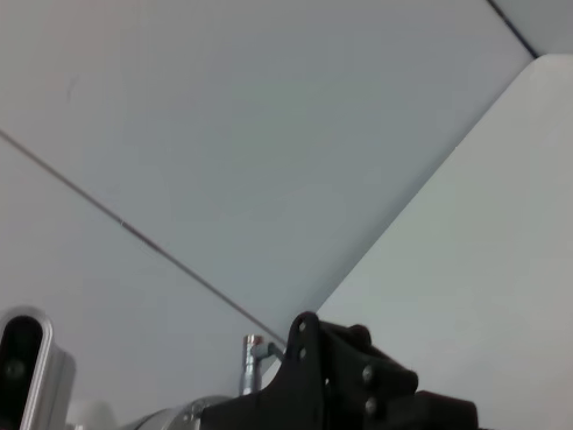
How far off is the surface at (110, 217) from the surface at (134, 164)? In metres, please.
Approx. 0.054 m
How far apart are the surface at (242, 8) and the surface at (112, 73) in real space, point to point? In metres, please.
Approx. 0.130 m
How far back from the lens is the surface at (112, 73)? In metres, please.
Approx. 0.623 m
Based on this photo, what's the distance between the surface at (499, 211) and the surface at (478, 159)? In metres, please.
Approx. 0.096 m
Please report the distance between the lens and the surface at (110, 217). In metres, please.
Approx. 0.658 m
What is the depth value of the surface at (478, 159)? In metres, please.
Approx. 0.705 m
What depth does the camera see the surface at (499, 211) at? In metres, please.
Approx. 0.625 m
